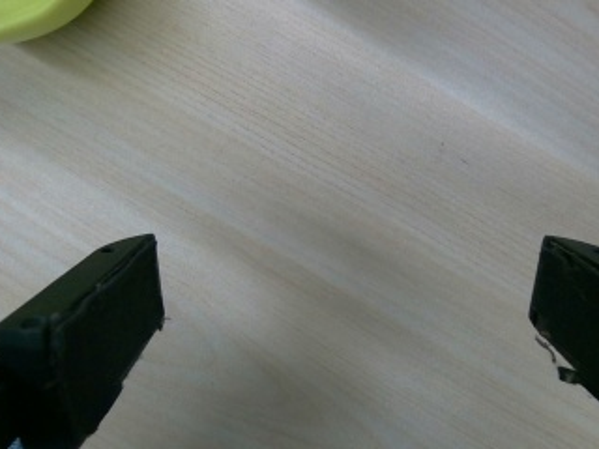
Prompt: What's the camera depth reading for the spot at pixel <532, 77>?
Response: 146 mm.

Prompt: Looking at this photo, what's the depth of the spot at pixel <276, 234>?
Response: 151 mm.

Prompt: How far does the camera sit from the spot at pixel <118, 131>?
Response: 151 mm.

Prompt: How far is the spot at pixel <495, 259> from where the picture was taken?
Response: 149 mm.

Prompt: What distance separates the spot at pixel <500, 285> from the camera?
Response: 150 mm.

